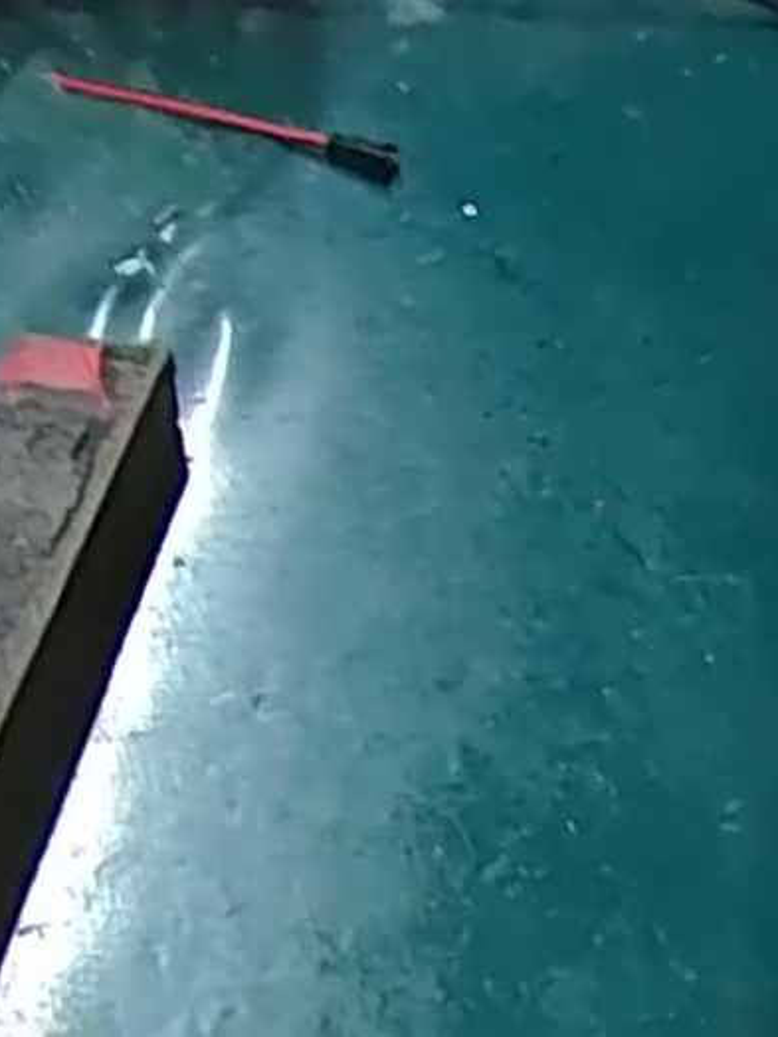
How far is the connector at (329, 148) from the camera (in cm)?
36.2
